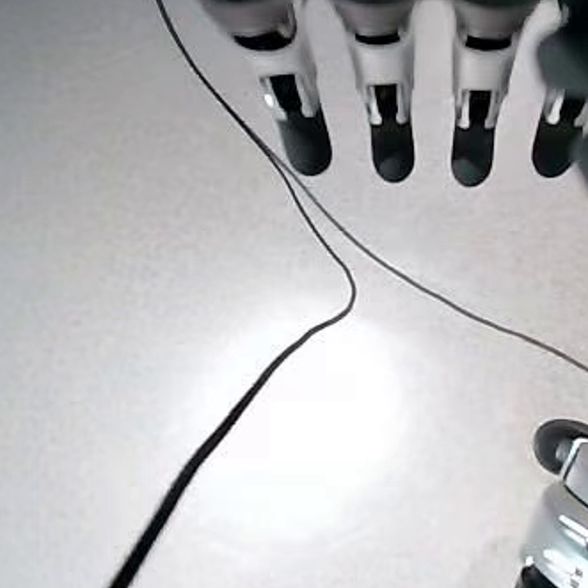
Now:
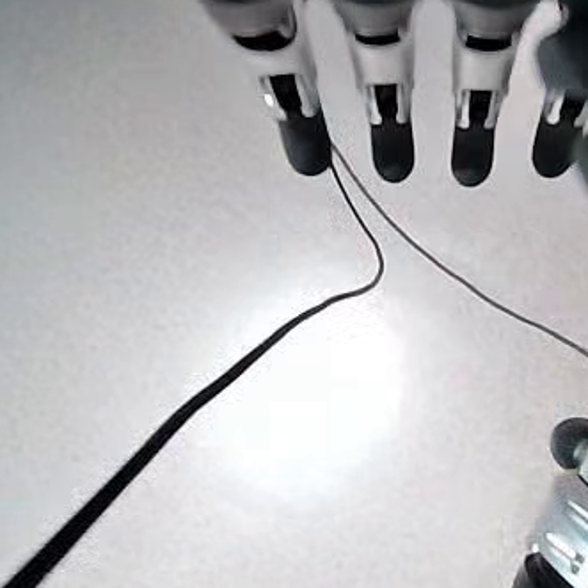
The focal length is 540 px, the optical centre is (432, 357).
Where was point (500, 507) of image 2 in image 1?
[491, 517]
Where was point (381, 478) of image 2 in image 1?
[372, 502]
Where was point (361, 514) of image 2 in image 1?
[355, 540]
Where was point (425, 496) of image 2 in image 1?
[417, 515]
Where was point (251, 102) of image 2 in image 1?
[210, 145]
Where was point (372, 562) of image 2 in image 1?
[371, 586]
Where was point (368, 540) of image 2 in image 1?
[365, 565]
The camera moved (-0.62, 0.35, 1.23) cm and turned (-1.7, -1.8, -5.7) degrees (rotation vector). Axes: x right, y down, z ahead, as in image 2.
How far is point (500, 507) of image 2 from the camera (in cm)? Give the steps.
In image 1: (491, 517)
Lens distortion: small
Corrected for the turn = (491, 517) rotated by (1.7, 1.8, 5.7) degrees = (492, 506)
Parallax in x = 492 - 500 = -8 px, too small to triangulate
Depth ≈ 56.9 cm
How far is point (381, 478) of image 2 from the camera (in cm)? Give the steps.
In image 1: (372, 502)
Lens distortion: small
Corrected for the turn = (372, 502) rotated by (1.7, 1.8, 5.7) degrees = (376, 479)
Parallax in x = 376 - 381 = -5 px, too small to triangulate
Depth ≈ 59.6 cm
